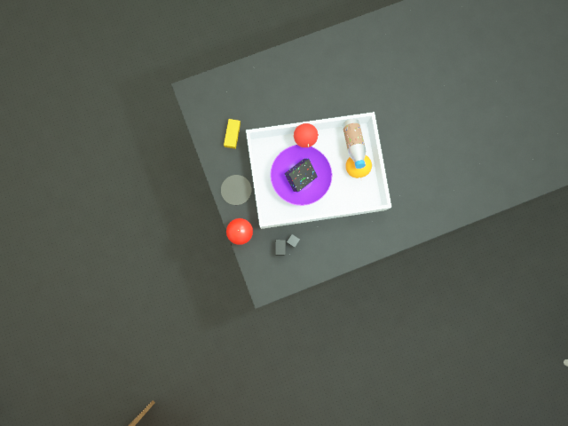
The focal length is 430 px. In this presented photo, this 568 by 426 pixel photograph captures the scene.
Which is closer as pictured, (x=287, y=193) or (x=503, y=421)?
(x=287, y=193)

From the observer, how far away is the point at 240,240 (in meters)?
1.294

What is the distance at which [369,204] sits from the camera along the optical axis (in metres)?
1.376

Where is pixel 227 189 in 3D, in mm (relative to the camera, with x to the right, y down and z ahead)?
(-179, -75, 1373)

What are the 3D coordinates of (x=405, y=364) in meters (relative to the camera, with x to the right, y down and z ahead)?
(0.536, 0.670, 1.913)

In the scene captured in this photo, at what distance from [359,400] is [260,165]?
1.171 metres

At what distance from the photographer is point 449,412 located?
6.208ft

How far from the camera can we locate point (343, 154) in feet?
4.574

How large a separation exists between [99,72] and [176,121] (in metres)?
0.437

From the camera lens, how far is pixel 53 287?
6.320ft

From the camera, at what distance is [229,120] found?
1.380 metres

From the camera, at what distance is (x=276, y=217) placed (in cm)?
136.6

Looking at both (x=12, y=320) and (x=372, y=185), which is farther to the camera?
(x=12, y=320)

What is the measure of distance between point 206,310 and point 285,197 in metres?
0.836

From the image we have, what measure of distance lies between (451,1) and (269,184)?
0.882m

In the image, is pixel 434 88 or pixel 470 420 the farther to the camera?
pixel 470 420

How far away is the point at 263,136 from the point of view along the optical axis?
1.379 meters
